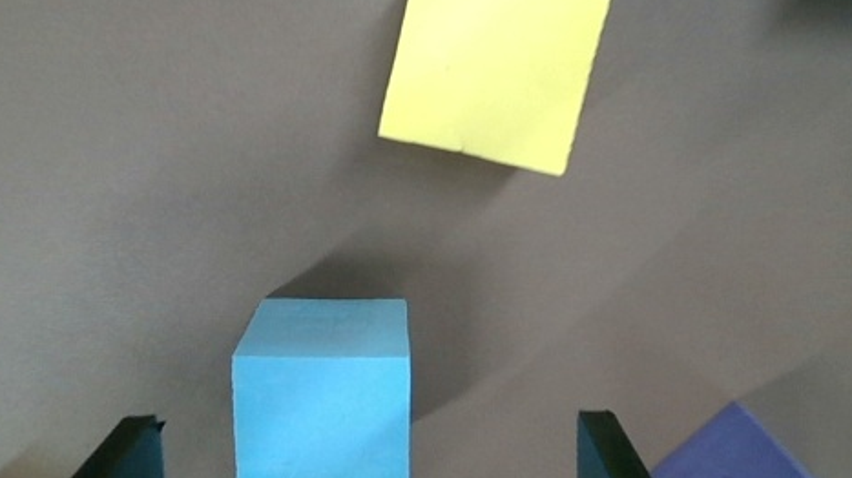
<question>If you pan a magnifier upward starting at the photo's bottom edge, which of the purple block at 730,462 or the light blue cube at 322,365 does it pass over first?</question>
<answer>The purple block.</answer>
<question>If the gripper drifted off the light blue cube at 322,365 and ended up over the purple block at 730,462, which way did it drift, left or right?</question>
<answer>Right.</answer>
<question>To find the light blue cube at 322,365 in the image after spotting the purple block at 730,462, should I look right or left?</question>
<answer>Left.</answer>
